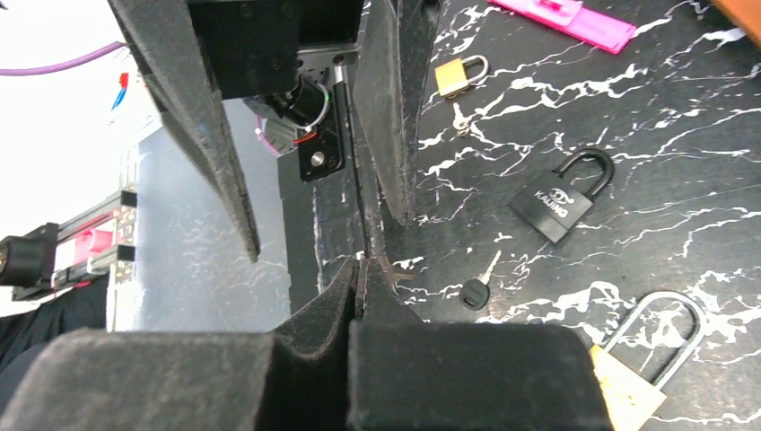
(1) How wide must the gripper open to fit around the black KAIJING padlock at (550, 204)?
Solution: 4.6 centimetres
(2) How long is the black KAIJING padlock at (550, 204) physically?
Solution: 8.7 centimetres
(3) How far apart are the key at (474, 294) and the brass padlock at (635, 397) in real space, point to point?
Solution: 14.8 centimetres
